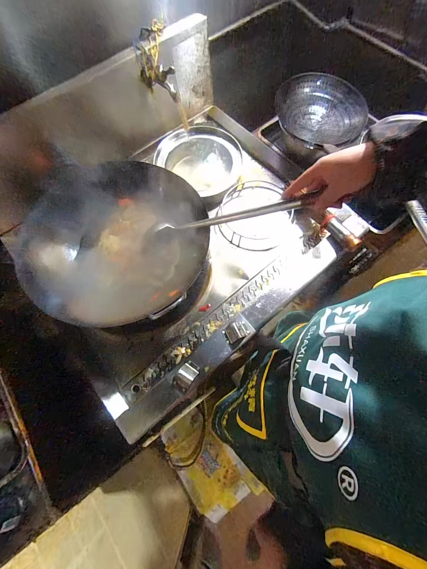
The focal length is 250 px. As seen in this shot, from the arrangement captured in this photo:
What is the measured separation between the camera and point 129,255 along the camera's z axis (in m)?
0.721

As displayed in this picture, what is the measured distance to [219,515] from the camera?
1111 millimetres

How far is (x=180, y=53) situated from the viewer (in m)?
0.818

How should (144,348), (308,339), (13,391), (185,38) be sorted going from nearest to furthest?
(308,339)
(13,391)
(144,348)
(185,38)

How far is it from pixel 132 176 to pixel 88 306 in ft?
1.246

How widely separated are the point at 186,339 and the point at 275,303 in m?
0.273

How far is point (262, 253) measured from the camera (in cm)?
81.7

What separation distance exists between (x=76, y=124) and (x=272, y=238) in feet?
2.419

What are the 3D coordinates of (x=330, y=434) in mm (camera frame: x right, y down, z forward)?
(100, 129, 215)

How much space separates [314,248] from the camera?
2.564 ft

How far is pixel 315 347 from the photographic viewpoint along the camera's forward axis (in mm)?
285

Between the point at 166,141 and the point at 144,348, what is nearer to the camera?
the point at 144,348

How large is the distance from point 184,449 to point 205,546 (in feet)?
1.205

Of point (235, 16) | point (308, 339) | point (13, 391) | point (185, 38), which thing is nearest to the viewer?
point (308, 339)

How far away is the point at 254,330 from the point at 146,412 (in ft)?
1.147

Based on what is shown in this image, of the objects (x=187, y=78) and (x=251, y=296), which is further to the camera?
(x=187, y=78)

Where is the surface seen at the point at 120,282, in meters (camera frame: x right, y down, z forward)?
(-0.257, -0.007, 0.696)

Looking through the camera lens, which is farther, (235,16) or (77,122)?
(235,16)

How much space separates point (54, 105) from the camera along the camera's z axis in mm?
752

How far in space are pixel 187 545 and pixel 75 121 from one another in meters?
1.632

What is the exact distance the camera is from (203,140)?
94.3 cm

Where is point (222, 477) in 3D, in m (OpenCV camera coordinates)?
(0.044, 0.901, 1.172)

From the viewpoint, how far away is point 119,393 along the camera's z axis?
66.2cm
